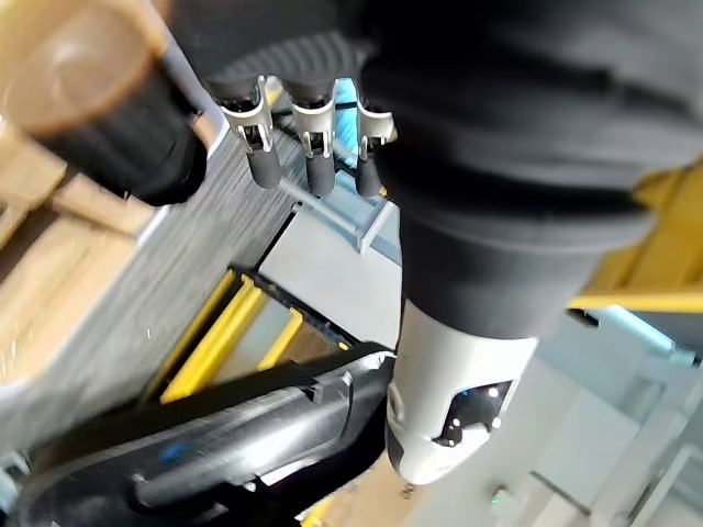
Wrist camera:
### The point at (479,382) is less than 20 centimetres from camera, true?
yes

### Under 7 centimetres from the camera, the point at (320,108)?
no

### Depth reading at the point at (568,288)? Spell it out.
seven centimetres

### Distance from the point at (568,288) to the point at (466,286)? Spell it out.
two centimetres

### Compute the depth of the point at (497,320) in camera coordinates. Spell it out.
seven centimetres

